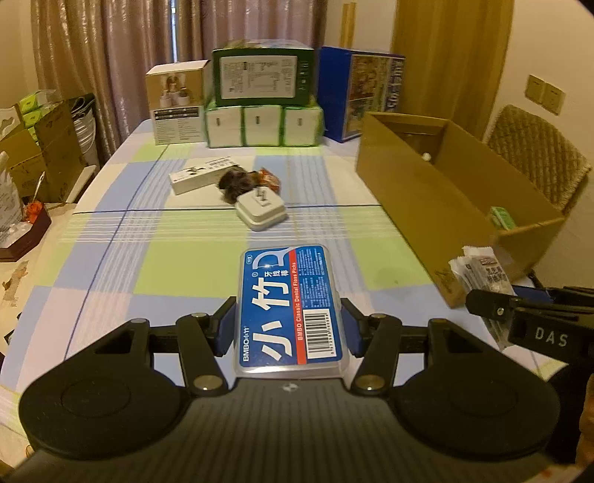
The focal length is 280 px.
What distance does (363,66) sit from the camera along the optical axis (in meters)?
0.531

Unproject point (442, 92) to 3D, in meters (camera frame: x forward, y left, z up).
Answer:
(0.755, -0.525, 0.491)

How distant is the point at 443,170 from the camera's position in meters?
0.545

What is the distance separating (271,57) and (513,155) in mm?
834

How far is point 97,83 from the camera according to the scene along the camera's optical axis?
1.134 m

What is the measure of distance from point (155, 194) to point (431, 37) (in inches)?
34.98

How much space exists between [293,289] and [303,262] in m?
0.019

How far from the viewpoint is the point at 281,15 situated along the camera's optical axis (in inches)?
45.65

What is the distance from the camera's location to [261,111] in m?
0.542

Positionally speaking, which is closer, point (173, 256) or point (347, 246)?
point (173, 256)

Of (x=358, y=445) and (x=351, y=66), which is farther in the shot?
(x=351, y=66)

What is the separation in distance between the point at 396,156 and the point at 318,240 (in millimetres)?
173

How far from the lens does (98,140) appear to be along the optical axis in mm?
1345

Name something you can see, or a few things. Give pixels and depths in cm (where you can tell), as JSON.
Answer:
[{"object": "orange packet", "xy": [269, 178], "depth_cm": 46.2}, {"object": "snack packet", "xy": [482, 273], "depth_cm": 17.2}, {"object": "wicker chair", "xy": [538, 156]}, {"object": "white case", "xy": [261, 210], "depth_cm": 39.8}, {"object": "blue dental floss pick box", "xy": [289, 304], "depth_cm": 13.5}, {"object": "long white box", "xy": [202, 174], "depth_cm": 46.3}]

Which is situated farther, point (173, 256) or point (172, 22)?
point (172, 22)

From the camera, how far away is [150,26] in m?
1.030

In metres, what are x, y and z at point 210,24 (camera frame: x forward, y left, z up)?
(1.118, 0.421, 1.123)

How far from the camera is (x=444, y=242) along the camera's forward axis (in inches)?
12.14
